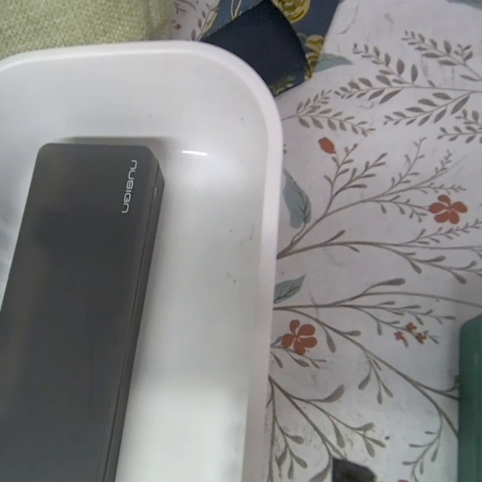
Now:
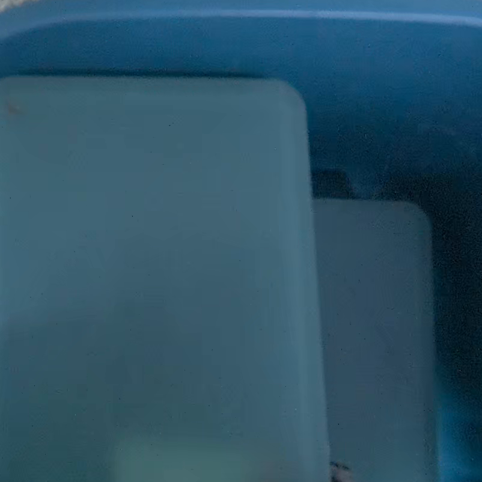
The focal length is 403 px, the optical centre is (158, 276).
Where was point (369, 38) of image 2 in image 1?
out of view
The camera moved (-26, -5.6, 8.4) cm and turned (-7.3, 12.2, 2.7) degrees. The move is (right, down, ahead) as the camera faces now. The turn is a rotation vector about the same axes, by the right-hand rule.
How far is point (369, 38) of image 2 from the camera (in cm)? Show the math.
In image 1: out of view, so can't triangulate
Depth ≈ 8.1 cm
